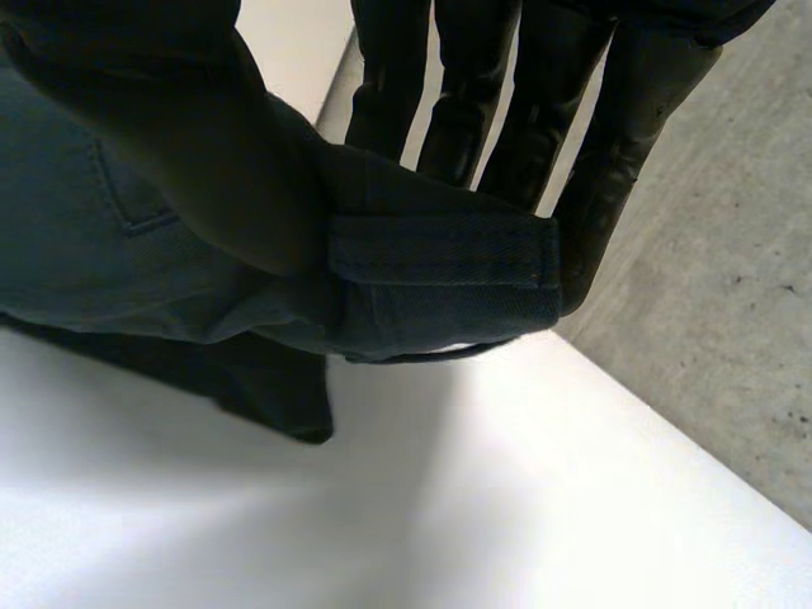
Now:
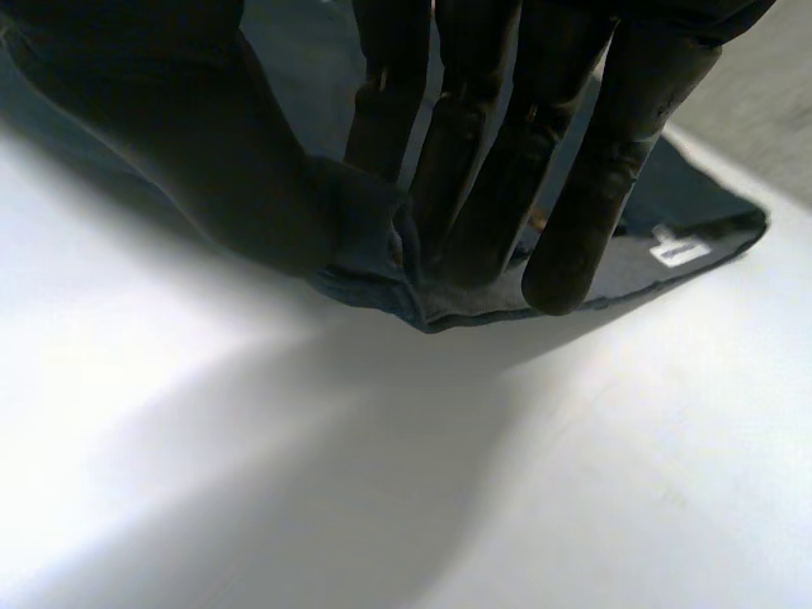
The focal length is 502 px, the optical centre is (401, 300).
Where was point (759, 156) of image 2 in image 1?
[753, 461]
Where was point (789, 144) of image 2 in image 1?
[790, 453]
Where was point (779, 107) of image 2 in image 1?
[771, 407]
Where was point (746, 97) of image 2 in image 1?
[731, 387]
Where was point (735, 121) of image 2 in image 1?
[720, 412]
